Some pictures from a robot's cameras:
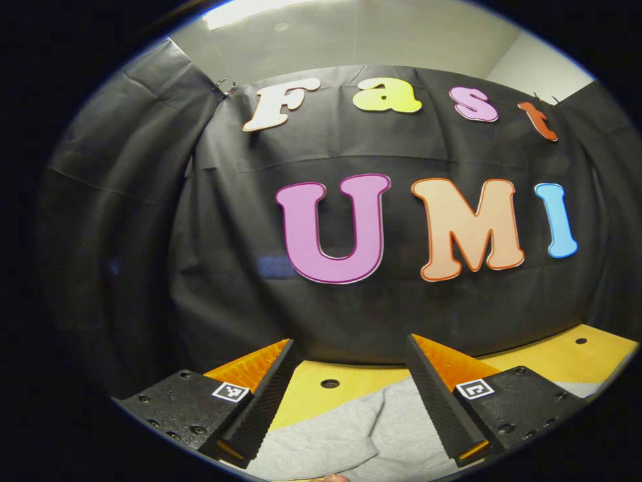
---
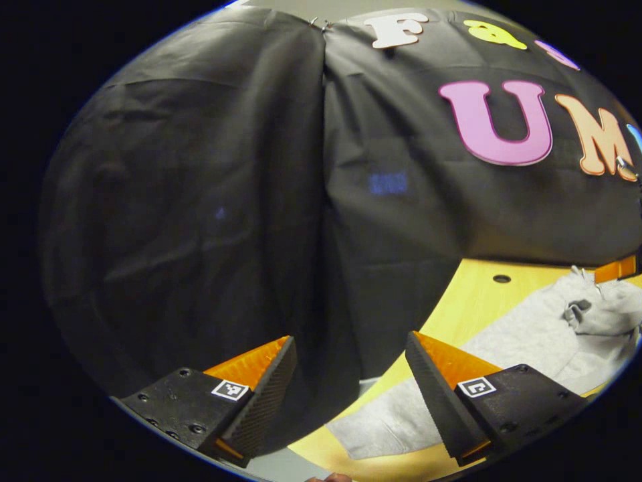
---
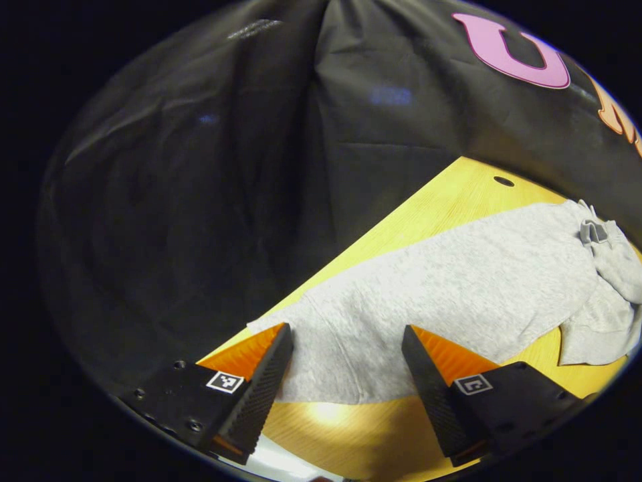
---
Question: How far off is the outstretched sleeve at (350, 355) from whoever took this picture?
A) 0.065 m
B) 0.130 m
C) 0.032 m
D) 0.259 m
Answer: B

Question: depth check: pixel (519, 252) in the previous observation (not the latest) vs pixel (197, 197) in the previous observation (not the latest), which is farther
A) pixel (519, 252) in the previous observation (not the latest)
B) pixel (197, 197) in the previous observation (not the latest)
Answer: A

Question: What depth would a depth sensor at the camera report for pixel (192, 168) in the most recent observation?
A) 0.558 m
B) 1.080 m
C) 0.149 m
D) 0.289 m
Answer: D

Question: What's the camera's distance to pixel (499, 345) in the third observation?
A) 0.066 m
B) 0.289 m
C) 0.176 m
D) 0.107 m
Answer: D

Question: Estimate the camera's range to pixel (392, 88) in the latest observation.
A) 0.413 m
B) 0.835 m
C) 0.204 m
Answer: A

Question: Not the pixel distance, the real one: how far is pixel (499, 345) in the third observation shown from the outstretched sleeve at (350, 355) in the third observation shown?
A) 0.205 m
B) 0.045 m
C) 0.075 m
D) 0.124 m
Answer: D

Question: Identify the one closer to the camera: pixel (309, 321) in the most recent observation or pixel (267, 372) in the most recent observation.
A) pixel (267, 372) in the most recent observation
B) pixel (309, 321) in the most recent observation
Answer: A

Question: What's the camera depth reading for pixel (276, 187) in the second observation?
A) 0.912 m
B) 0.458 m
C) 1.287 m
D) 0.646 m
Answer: B

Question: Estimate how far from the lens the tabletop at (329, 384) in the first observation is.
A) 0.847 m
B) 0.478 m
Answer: B

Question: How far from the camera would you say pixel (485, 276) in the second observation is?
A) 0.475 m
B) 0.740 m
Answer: A

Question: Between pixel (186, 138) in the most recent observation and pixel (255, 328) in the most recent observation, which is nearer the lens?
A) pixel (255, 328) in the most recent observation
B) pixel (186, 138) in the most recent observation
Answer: A

